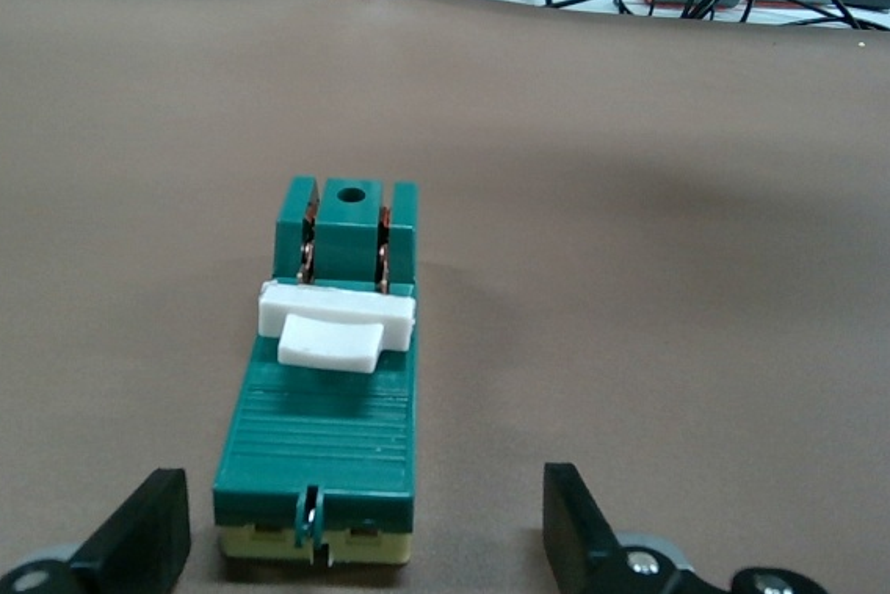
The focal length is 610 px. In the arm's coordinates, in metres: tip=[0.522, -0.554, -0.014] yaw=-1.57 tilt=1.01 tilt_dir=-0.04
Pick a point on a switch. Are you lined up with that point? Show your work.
Switch: pixel (323, 416)
Going straight down, the gripper lands at: (369, 479)
Error right in the image ≈ -0.011 m
Error up in the image ≈ -0.006 m (as if seen from straight overhead; perspective puts the point's pixel above the landing spot)
Image right, in the arm's axes = (cos(yaw), sin(yaw)) = (cos(-1.57), sin(-1.57)) = (0.001, -1.000)
Image up, in the arm's axes = (-sin(yaw), cos(yaw)) = (1.000, 0.001)
Move = error right × image right + error up × image up = -0.011 × (0.001, -1.000) + (-0.006) × (1.000, 0.001) = (-0.006, 0.011) m
Goal = tip + move = (0.522, -0.554) + (-0.006, 0.011) = (0.516, -0.543) m
Length of the move = √((-0.006)² + 0.011²) = 0.013 m
Lined up (within 0.02 m)? 0.013 < 0.02, so yes
